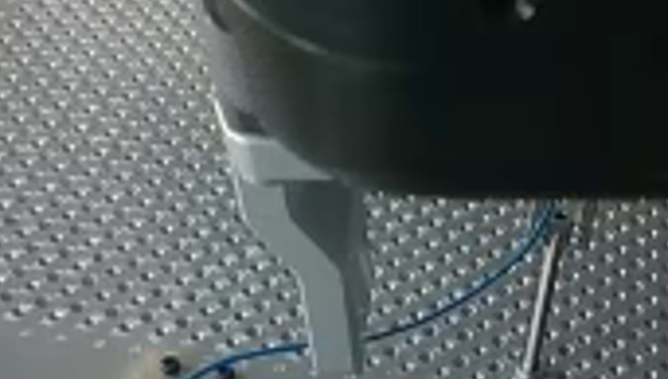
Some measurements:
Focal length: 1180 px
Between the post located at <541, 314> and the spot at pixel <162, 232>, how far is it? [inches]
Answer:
Approximately 9.7 inches.
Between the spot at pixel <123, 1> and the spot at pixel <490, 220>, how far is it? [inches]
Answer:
Approximately 13.5 inches.
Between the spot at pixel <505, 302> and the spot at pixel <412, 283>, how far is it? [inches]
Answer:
Approximately 2.3 inches.
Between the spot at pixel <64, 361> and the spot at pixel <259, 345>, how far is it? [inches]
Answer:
Approximately 4.1 inches.
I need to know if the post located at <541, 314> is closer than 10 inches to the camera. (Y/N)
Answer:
N.
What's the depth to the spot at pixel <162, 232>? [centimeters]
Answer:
74.4 centimeters or so.
